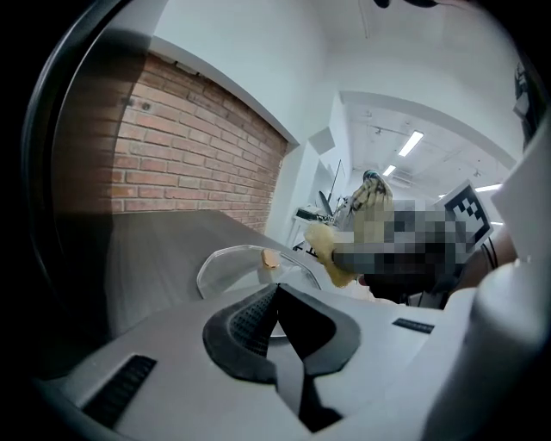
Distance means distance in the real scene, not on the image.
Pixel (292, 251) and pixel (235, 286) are 296 mm apart.
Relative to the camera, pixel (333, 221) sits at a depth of 1182 mm.
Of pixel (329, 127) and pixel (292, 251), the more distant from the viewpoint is pixel (329, 127).
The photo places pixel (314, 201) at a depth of 2001 mm.
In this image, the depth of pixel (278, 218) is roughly 1224 mm.
